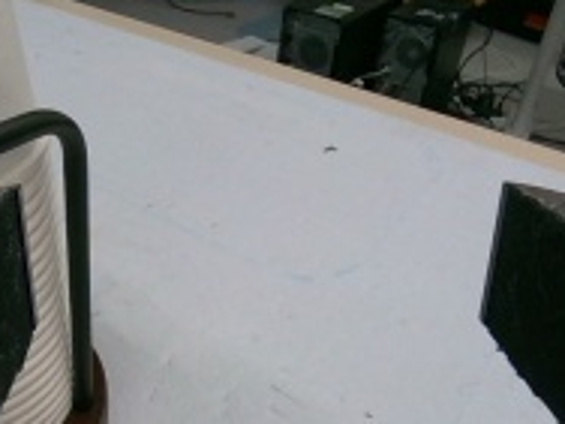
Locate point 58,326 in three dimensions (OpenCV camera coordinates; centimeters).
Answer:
(-7.1, 3.6, 19.7)

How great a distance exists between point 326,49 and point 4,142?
1.593 meters

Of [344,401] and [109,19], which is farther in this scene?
[109,19]

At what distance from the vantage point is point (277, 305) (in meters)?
0.297

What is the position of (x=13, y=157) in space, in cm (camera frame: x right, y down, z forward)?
(-6.7, -1.3, 15.6)

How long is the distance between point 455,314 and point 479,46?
254.4 centimetres

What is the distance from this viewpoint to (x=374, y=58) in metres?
1.852

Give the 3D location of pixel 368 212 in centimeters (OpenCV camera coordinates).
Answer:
(4.6, 0.1, 37.2)

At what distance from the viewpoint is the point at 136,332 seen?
0.887 feet

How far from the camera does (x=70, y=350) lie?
21.1 cm

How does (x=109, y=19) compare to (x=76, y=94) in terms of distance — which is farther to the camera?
(x=109, y=19)

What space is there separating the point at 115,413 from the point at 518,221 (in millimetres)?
177

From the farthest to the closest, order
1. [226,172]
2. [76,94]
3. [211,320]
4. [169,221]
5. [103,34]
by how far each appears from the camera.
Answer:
[103,34] → [76,94] → [226,172] → [169,221] → [211,320]

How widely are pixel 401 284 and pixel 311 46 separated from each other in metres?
1.453

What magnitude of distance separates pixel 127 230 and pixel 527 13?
2.783 m

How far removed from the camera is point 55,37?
546 millimetres

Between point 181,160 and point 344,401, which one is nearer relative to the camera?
point 344,401

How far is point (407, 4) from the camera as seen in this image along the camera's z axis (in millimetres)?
1864

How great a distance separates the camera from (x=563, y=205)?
100 mm

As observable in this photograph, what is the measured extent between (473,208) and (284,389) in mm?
184

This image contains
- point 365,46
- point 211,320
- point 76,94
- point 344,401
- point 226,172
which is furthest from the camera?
point 365,46

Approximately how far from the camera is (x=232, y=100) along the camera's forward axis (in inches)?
18.67

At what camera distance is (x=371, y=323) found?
0.966 ft
